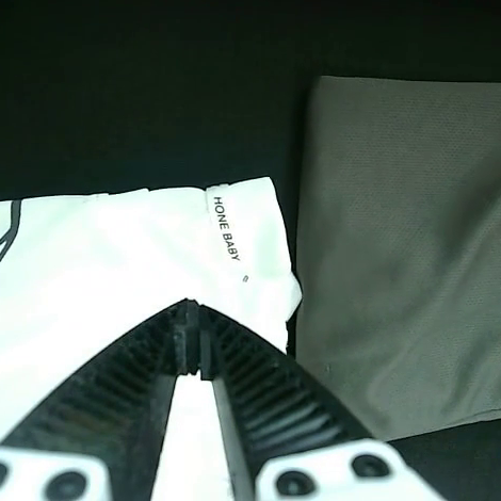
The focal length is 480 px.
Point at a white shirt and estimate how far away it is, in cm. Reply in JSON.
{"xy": [91, 268], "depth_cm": 21.0}
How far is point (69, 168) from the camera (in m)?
0.21
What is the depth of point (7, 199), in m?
0.22
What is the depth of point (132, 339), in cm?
11.4
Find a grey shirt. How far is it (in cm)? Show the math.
Position in the image: (420, 257)
Edge pixels: (429, 84), (429, 430)
Span in pixels = 430 − 84 = 346 px
True span ≈ 14.3 cm
Depth = focal length × true span ÷ span in pixels = 480 × 14.3 ÷ 346 = 19.8 cm
